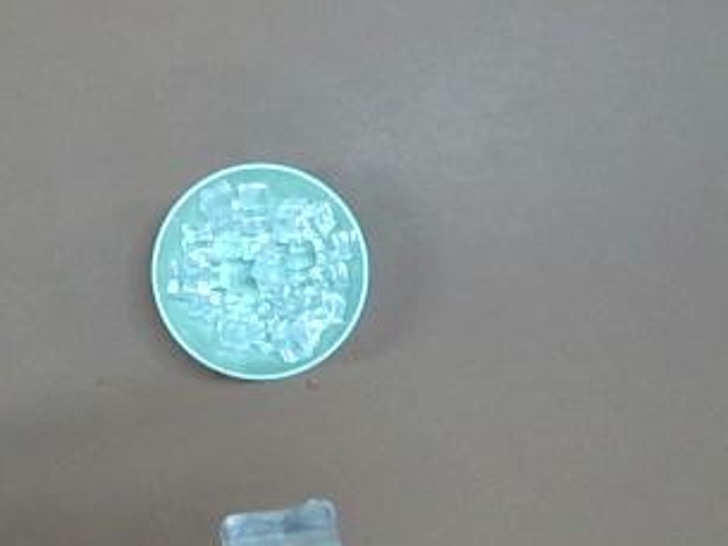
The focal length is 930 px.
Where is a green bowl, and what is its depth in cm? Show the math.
Position in the image: (287, 182)
Edge pixels: (151, 271), (368, 271)
Span in pixels = 368 − 151 = 217 px
Actual span ≈ 13.7 cm
Distance from the camera = focal length × actual span / span in pixels = 930 × 13.7 / 217 = 58.7 cm
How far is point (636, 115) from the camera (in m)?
0.620
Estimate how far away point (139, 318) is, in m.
0.629
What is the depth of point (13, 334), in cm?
63.0
